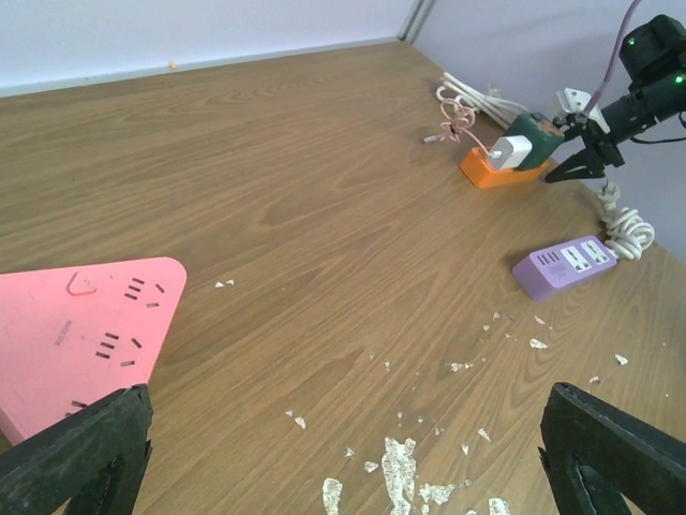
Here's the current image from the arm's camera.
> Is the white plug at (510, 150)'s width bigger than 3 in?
No.
